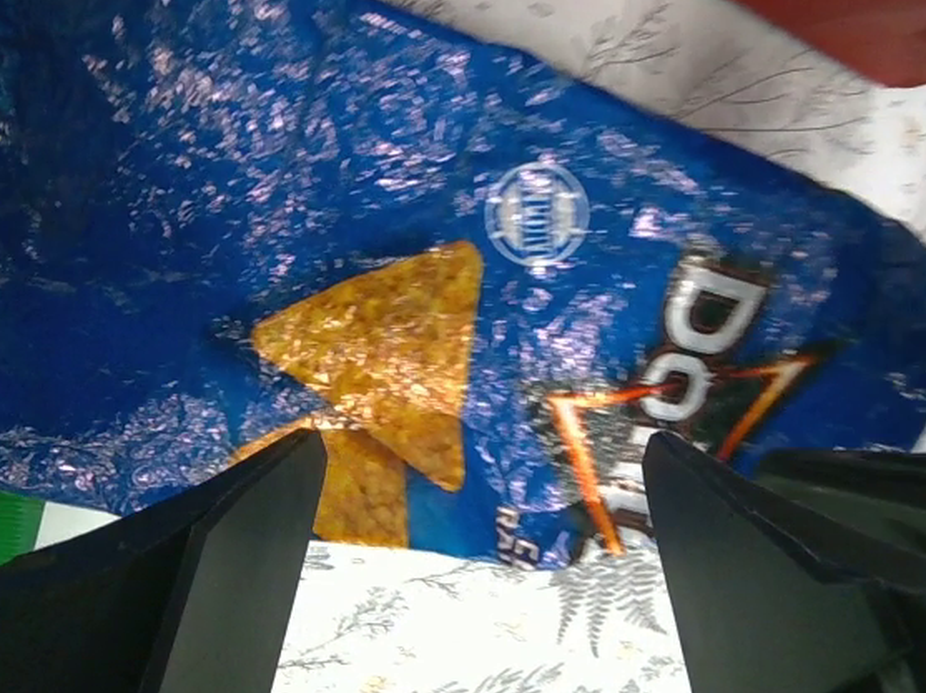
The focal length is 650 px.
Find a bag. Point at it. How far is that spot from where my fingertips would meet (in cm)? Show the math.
Where the fingertips would meet: at (481, 444), depth ≈ 14.9 cm
Bag: at (270, 205), depth ≈ 16.3 cm
Forward = object depth − fingertip depth = 16.3 − 14.9 = 1.4 cm
Right of the fingertips ≈ -5.4 cm
Down from the fingertips ≈ -5.9 cm
Distance = √(forward² + right² + down²) = √(1.4² + (-5.4)² + (-5.9)²) = 8.1 cm
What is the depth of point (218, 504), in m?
0.098
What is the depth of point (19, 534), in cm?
16.6
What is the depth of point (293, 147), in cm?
16.1
